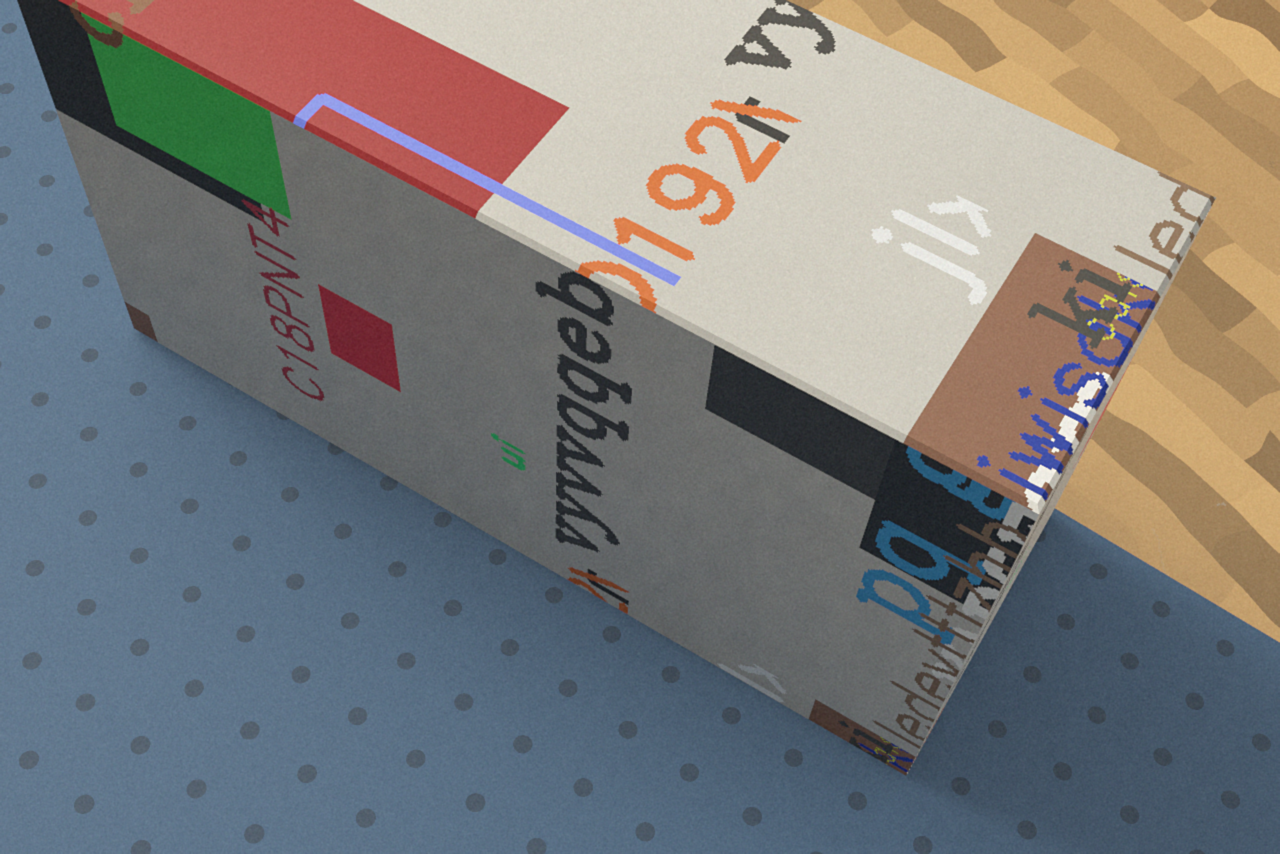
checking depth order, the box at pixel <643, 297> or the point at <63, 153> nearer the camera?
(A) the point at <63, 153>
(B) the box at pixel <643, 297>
(B)
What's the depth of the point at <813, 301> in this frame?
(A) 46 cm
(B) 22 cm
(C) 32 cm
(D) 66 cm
(B)
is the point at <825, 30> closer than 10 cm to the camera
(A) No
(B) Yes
(A)
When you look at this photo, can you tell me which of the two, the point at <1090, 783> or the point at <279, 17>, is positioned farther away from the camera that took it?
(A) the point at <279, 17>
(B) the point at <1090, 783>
(B)
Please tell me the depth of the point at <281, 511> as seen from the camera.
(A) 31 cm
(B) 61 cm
(A)
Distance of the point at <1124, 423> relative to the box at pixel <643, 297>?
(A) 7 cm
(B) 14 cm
(B)
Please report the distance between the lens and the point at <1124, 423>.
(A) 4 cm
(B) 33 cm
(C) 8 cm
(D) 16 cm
(B)
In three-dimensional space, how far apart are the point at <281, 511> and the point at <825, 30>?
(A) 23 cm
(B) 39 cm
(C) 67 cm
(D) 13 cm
(D)
